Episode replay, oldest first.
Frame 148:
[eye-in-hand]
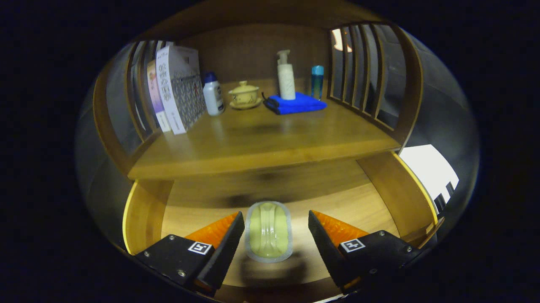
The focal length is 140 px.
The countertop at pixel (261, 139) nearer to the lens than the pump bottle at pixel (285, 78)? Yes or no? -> yes
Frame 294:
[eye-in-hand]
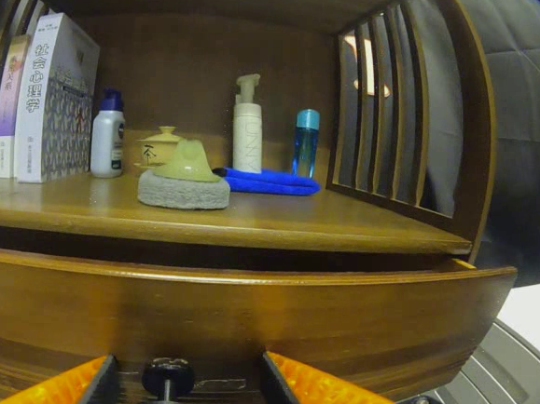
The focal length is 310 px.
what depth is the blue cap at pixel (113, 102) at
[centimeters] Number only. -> 34.7
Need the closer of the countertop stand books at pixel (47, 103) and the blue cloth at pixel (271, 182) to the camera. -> countertop stand books
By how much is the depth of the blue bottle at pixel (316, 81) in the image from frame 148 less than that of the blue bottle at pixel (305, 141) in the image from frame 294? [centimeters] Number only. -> 13.6
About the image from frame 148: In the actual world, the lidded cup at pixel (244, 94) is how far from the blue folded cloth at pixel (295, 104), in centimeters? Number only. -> 12.6
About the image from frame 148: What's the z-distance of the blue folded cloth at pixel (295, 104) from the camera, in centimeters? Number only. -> 30.2
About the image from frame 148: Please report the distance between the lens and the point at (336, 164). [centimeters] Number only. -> 33.0
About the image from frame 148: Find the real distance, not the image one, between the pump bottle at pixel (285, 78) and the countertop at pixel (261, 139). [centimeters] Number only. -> 23.9
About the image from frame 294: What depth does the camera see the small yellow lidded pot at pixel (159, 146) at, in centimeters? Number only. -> 37.7
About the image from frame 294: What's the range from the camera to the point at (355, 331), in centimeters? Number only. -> 15.8
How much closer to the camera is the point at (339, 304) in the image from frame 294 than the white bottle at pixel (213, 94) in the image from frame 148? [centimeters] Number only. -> 12.2
